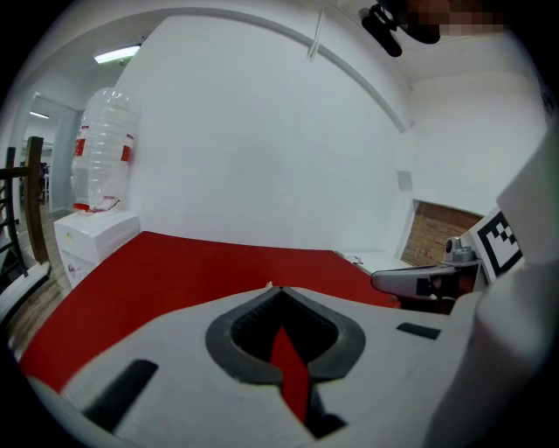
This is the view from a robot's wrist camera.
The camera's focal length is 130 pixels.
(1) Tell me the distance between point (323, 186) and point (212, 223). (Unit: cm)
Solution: 65.7 centimeters.
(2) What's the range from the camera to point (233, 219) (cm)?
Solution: 62.9 centimeters.
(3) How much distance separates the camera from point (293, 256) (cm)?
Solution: 69.2 centimeters.
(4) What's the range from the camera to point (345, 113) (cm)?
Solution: 68.9 centimeters.
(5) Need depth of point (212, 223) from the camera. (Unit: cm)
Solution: 59.6 centimeters.
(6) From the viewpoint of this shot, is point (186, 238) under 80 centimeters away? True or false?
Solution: True.
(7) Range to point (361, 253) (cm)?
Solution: 103.4 centimeters.
